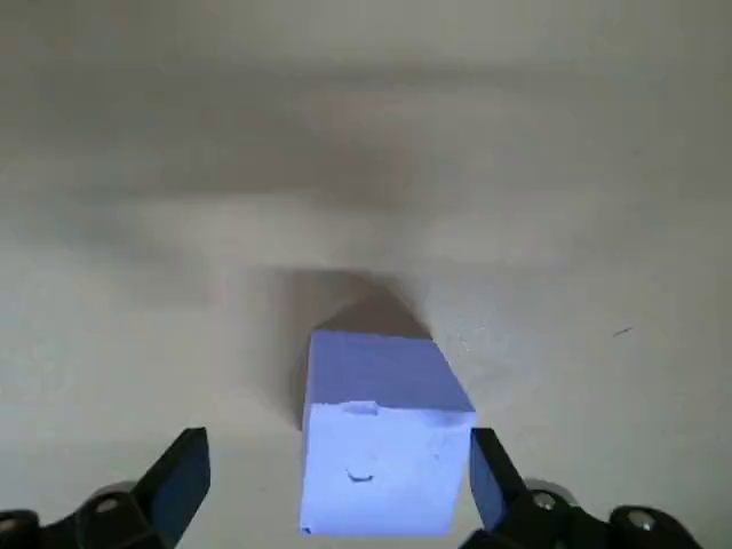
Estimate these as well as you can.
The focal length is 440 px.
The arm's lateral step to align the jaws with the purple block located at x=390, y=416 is 1.6 cm right.
